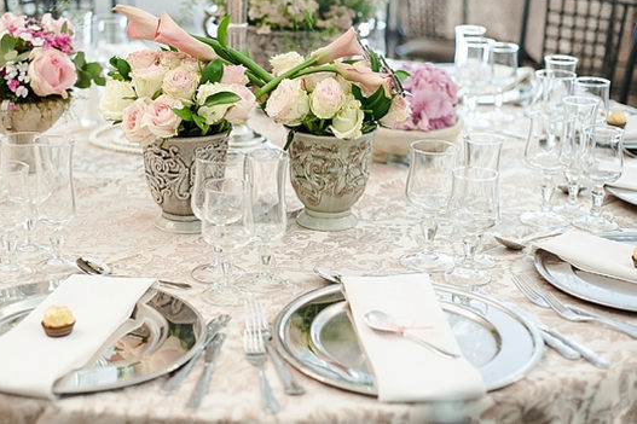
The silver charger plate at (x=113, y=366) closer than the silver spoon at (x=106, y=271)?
yes
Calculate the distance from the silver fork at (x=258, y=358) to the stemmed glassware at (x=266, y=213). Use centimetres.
The distance is about 21.9 centimetres.
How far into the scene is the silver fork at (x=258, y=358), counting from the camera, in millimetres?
The depth is 1588 millimetres.
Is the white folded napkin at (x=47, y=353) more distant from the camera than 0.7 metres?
yes
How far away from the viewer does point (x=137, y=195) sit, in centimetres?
Approximately 215.8 centimetres.
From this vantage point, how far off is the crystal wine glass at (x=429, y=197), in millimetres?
Depth: 1884 millimetres.
